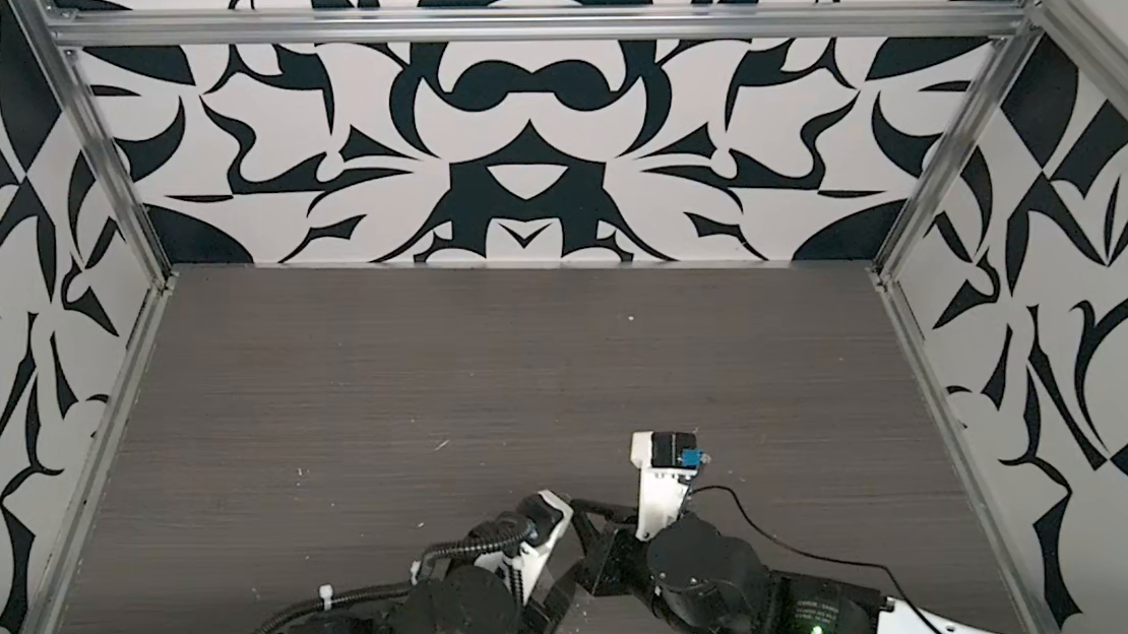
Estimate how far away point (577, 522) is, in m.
0.714
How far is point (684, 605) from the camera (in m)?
0.537
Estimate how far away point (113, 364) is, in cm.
116.7
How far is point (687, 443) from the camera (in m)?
0.650
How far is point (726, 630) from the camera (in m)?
0.549
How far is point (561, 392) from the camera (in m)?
1.088
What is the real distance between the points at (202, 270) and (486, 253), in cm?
46.0
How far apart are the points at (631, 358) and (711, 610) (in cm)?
62.0
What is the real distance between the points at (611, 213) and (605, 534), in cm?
69.2
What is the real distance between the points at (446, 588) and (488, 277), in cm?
80.5
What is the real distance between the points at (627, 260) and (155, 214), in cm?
75.3
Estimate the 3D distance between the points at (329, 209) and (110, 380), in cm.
41.7
